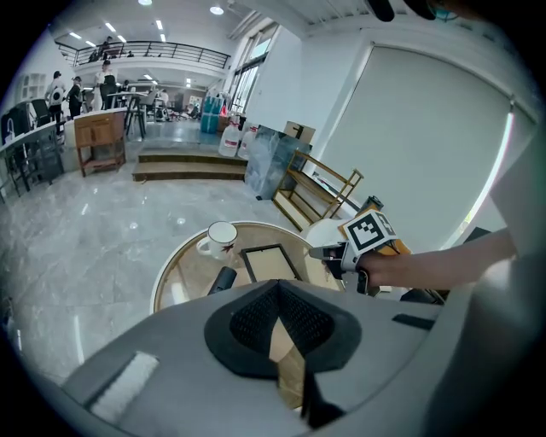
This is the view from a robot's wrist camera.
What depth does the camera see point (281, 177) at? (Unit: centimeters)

Maybe 148.8 cm.

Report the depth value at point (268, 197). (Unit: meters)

1.610 m or so.

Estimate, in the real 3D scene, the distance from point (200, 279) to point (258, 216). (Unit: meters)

It's about 1.023 m.

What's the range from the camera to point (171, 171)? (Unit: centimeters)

Roughly 123.2 cm.

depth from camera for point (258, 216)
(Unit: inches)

The camera is 52.2 in from point (258, 216).

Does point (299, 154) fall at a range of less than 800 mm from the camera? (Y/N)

N

